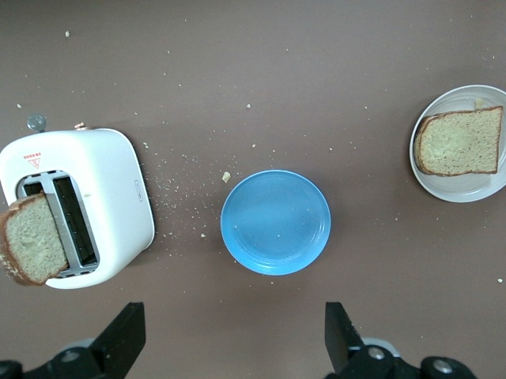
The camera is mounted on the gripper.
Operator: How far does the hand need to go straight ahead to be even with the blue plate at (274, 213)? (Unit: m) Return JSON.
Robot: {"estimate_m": 0.399}
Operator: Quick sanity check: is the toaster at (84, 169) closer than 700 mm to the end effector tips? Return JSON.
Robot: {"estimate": true}
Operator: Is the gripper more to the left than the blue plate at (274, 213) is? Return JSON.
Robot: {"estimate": true}
